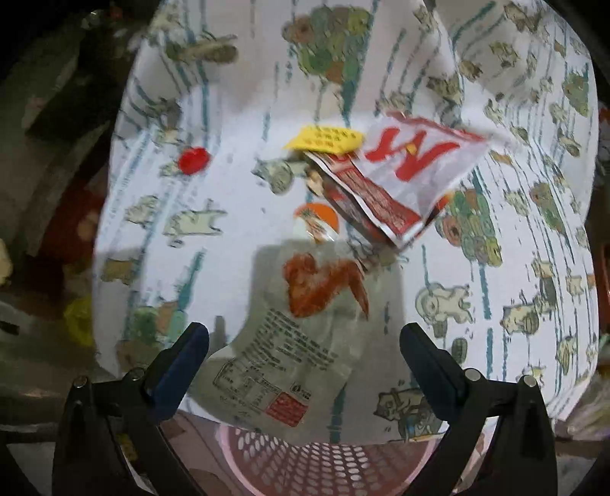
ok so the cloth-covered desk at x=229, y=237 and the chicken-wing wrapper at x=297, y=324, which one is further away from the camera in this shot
cloth-covered desk

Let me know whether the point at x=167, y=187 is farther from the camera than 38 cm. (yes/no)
No

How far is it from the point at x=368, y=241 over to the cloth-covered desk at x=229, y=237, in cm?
9.5

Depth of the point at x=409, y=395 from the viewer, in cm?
11.1

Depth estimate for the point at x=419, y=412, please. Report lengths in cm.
10.5

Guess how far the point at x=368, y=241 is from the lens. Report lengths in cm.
15.1

